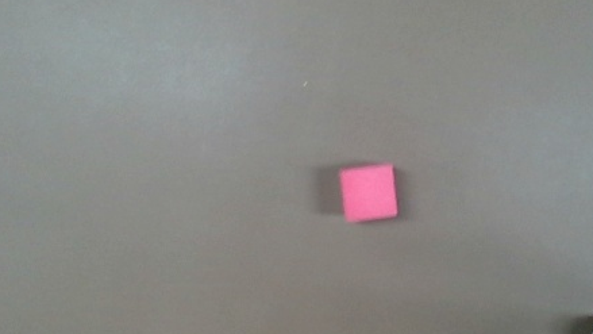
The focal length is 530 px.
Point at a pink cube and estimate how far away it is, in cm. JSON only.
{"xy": [366, 185], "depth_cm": 60.4}
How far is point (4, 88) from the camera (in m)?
0.655
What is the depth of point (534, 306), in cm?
67.9
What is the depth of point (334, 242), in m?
0.672
